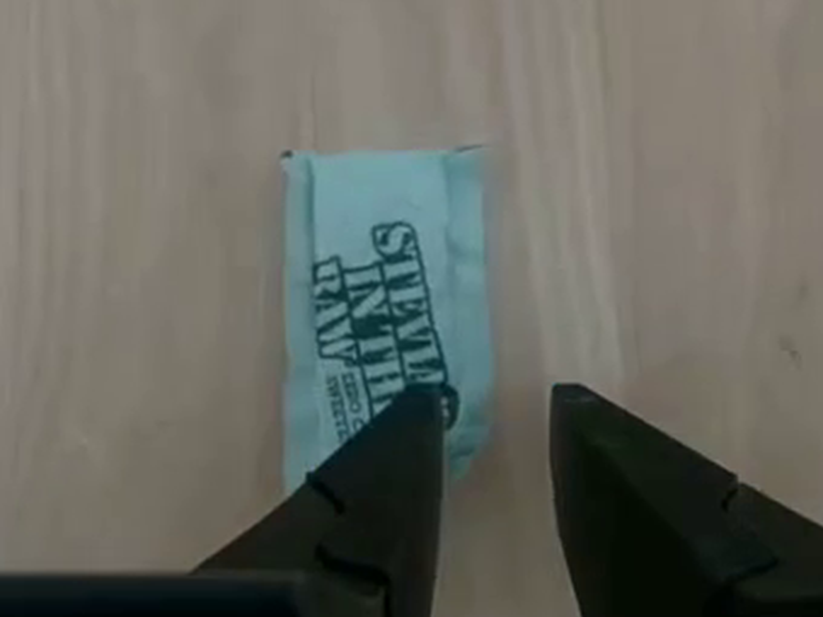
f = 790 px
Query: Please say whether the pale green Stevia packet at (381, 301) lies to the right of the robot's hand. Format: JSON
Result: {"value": false}
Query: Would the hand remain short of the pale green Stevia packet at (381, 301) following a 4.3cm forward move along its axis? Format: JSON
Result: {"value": false}
